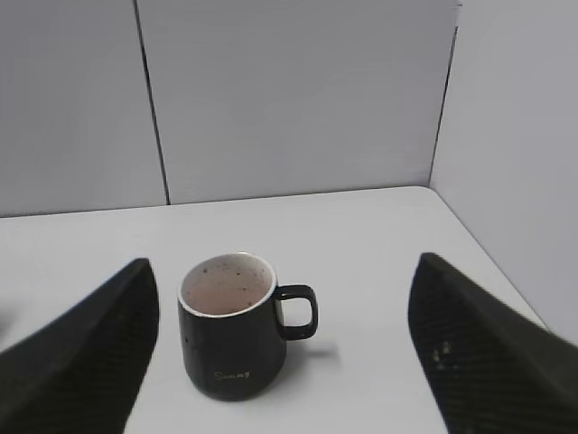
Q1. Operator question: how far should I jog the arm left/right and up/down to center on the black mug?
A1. 3.8 centimeters to the left, 14.4 centimeters down.

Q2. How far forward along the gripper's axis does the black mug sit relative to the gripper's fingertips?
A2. Approximately 15.7 centimeters.

